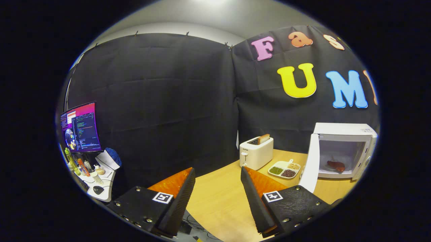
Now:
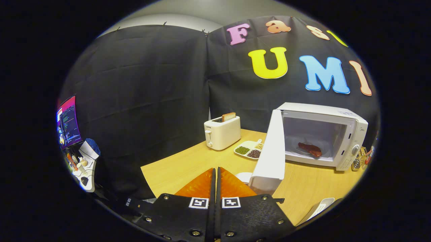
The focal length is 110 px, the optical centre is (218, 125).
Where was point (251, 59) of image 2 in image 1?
[280, 77]
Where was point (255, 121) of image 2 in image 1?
[285, 140]
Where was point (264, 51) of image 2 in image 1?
[292, 68]
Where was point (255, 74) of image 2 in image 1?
[286, 93]
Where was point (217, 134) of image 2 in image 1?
[253, 156]
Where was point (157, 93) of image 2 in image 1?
[187, 110]
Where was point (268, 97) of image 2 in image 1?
[298, 117]
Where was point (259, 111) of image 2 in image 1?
[289, 130]
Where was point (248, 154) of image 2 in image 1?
[282, 174]
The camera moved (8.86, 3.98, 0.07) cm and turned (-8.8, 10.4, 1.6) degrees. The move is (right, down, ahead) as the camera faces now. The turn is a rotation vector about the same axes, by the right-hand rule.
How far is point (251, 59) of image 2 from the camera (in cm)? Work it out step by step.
Same point in image 1: (280, 77)
Lens distortion: too large to triangulate
Depth ≈ 72.5 cm
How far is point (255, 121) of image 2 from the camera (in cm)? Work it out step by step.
Same point in image 1: (285, 140)
Lens distortion: too large to triangulate
Depth ≈ 85.7 cm
